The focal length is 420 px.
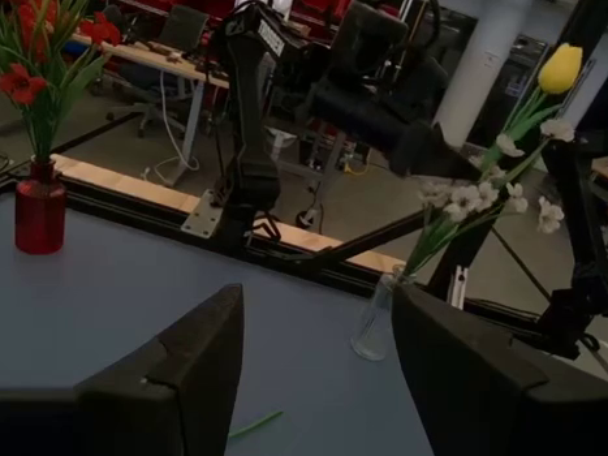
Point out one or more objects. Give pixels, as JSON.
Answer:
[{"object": "clear vase", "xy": [374, 325]}]

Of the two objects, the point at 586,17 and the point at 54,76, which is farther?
the point at 586,17

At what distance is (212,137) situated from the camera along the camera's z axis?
11.934 ft

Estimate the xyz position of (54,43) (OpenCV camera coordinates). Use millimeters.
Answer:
(-256, -189, 419)

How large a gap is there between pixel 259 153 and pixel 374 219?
2.774 metres

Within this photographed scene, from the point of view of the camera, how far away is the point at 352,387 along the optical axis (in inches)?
20.59

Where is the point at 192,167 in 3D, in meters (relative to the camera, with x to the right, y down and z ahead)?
(-0.836, -0.451, 3.112)

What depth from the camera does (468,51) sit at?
4733 millimetres

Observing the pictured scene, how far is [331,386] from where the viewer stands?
1.684 feet

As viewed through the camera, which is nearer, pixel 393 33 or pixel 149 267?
pixel 393 33

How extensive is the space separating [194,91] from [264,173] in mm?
2517

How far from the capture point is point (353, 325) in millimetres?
640

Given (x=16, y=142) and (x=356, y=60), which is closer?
(x=356, y=60)

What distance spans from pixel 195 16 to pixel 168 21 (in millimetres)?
216

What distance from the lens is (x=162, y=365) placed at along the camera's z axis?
0.206 ft

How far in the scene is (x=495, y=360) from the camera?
0.224ft

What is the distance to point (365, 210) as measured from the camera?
3.475 meters

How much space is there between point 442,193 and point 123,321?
0.396 meters
